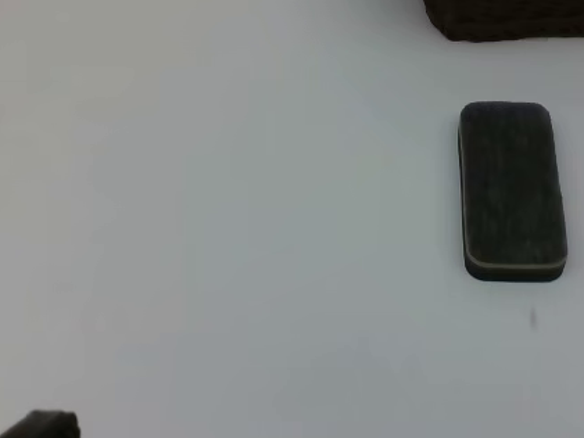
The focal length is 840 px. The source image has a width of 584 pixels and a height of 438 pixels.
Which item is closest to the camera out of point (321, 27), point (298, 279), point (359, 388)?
point (359, 388)

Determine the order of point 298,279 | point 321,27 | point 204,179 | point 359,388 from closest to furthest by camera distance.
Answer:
point 359,388 → point 298,279 → point 204,179 → point 321,27

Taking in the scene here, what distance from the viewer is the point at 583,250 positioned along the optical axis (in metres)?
0.427

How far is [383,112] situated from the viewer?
0.491m

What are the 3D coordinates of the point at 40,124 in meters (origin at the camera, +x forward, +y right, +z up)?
(0.503, -0.145, 0.055)

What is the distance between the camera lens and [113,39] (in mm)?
541

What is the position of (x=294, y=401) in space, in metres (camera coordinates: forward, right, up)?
(0.392, 0.001, -0.085)

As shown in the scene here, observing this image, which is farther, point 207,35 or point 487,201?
point 207,35

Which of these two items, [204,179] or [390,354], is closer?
[390,354]

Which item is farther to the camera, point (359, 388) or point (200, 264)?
point (200, 264)

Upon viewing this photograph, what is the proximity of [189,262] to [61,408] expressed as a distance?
0.094 metres

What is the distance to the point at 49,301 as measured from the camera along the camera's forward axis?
1.423 ft

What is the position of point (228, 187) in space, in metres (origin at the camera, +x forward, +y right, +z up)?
(0.467, -0.035, 0.017)

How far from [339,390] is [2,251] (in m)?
0.194

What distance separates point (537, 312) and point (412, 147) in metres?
0.121

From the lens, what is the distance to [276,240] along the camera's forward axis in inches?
17.51

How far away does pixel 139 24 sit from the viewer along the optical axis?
0.548 metres

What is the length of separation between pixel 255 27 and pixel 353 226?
16.6 centimetres

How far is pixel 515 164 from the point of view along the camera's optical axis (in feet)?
1.450

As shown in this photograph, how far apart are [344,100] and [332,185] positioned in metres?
0.064

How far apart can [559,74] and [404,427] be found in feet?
0.797

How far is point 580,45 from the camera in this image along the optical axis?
51.0 cm

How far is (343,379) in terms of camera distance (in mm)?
396
